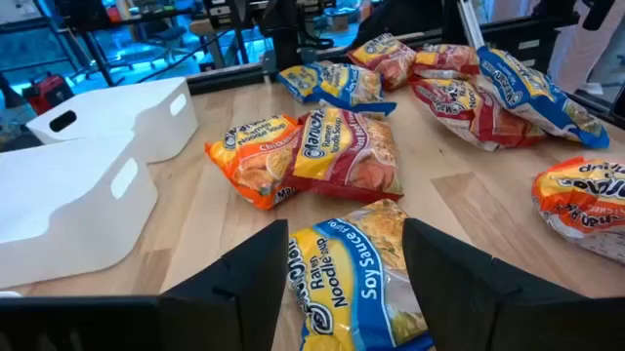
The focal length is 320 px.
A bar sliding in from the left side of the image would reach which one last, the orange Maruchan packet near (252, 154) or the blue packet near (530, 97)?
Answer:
The blue packet.
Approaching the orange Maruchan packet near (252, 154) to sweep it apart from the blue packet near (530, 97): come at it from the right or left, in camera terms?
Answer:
Right.
